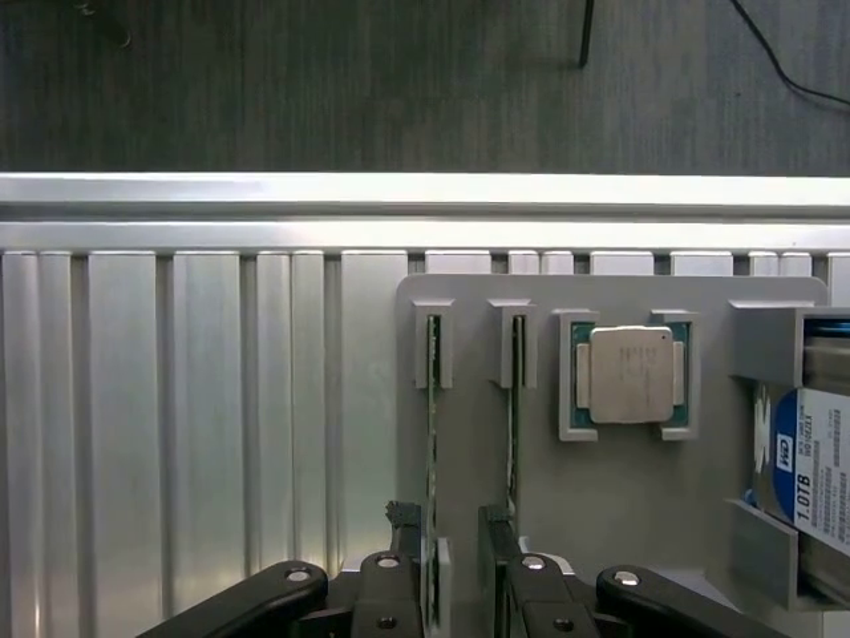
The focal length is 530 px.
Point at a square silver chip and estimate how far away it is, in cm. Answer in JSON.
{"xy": [632, 384], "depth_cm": 23.2}
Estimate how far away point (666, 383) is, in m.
0.233
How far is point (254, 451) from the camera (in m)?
0.250
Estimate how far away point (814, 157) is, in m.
1.126
